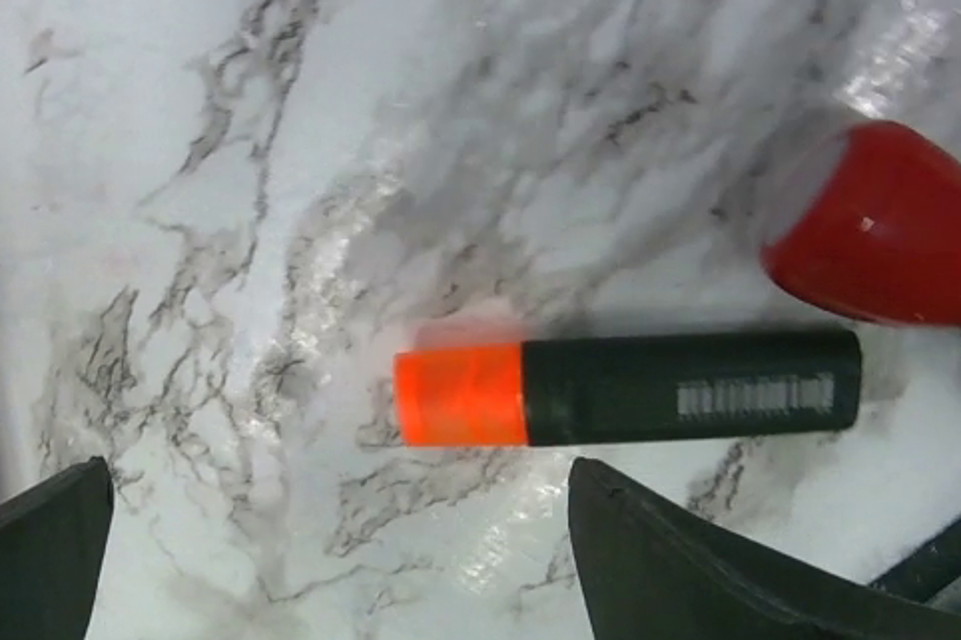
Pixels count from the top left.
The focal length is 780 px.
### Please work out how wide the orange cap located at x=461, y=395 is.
Just about 3.2 centimetres.

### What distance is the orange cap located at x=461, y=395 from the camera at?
The depth is 19.1 centimetres.

